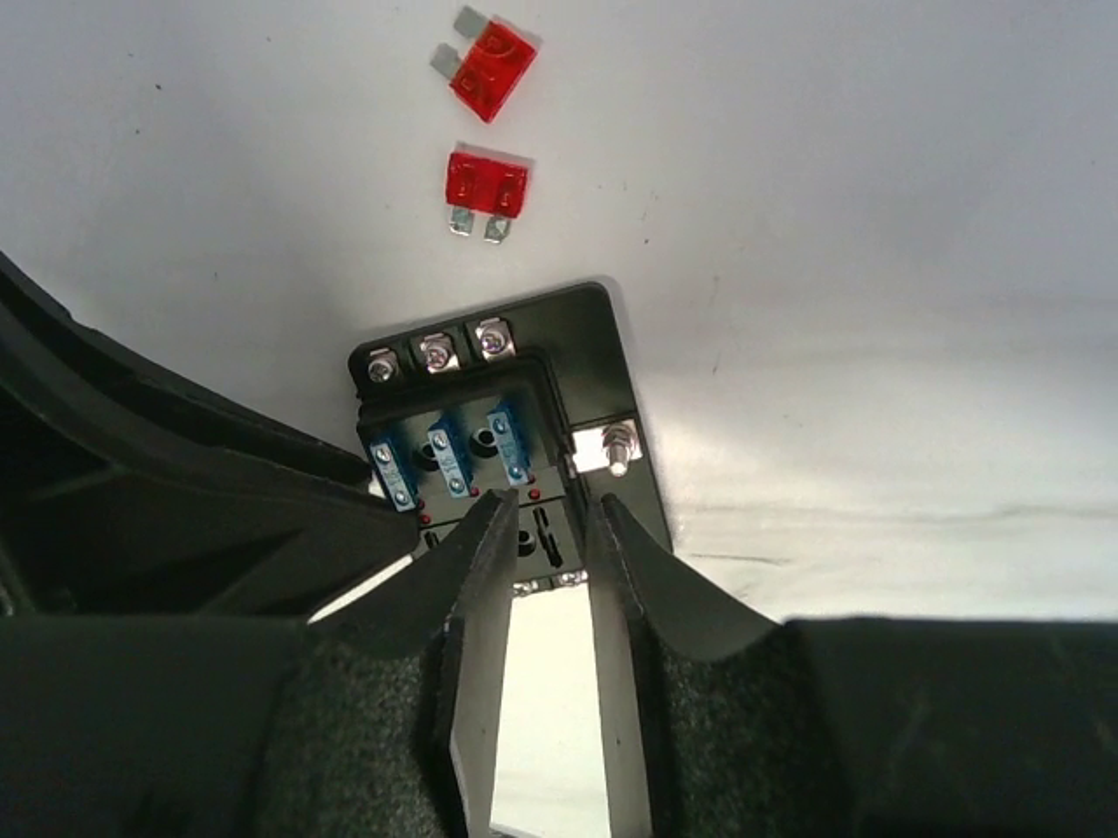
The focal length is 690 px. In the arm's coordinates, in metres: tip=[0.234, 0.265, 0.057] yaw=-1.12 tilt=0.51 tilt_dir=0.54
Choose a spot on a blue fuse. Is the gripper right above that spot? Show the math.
Blue fuse: at (502, 419)
Spot straight below the gripper: (546, 459)
Gap right in the picture: about -0.010 m
Gap up in the picture: about 0.013 m
Picture right, in the arm's axes = (cos(yaw), sin(yaw)) = (cos(-1.12), sin(-1.12)) = (0.436, -0.900)
Picture up, in the arm's axes = (-sin(yaw), cos(yaw)) = (0.900, 0.436)
Move = gap right * picture right + gap up * picture up = -0.010 * (0.436, -0.900) + 0.013 * (0.900, 0.436) = (0.007, 0.015) m
New position = tip + move = (0.234, 0.265) + (0.007, 0.015) = (0.241, 0.280) m
Length of the move = sqrt(0.007^2 + 0.015^2) = 0.017 m
Lined up (within 0.02 m)? 0.017 < 0.02, so yes
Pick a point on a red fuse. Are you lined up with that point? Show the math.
Red fuse: at (483, 184)
Spot straight below the gripper: (546, 459)
Gap right in the picture: about -0.015 m
Gap up in the picture: about 0.065 m
Picture right, in the arm's axes = (cos(yaw), sin(yaw)) = (cos(-1.12), sin(-1.12)) = (0.436, -0.900)
Picture up, in the arm's axes = (-sin(yaw), cos(yaw)) = (0.900, 0.436)
Move = gap right * picture right + gap up * picture up = -0.015 * (0.436, -0.900) + 0.065 * (0.900, 0.436) = (0.052, 0.042) m
New position = tip + move = (0.234, 0.265) + (0.052, 0.042) = (0.286, 0.307) m
Length of the move = sqrt(0.052^2 + 0.042^2) = 0.067 m
Lined up (within 0.02 m)? 0.067 >= 0.02, so no
